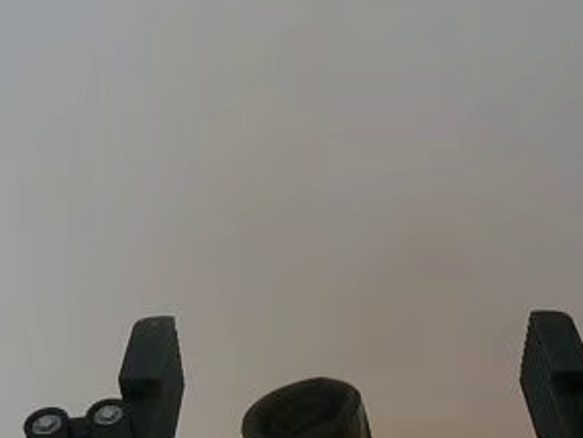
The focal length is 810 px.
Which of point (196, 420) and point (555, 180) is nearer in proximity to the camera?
point (555, 180)

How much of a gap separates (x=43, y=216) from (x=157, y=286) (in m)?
0.07

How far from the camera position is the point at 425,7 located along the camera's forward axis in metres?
0.37

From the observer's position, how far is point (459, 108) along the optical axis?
0.38 m

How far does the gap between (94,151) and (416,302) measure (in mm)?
180

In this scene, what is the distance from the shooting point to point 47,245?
434 mm

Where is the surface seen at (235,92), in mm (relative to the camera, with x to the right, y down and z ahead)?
(-27, -60, 393)

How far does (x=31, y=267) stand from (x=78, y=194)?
0.172 ft

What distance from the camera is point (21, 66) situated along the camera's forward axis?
41.1 centimetres

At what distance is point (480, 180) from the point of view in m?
0.38

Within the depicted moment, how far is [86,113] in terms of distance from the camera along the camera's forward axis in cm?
41.0

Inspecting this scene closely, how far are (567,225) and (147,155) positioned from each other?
0.21 m

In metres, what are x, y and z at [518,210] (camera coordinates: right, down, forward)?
(0.110, -0.004, 0.385)

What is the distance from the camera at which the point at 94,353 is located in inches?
17.70

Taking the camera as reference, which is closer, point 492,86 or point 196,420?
point 492,86

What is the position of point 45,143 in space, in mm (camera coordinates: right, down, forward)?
(-125, -38, 418)

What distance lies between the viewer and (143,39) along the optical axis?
39.6 cm

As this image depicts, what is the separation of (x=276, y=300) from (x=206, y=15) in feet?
0.48

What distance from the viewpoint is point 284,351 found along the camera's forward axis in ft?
1.39

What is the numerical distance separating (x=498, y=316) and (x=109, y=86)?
0.23 metres
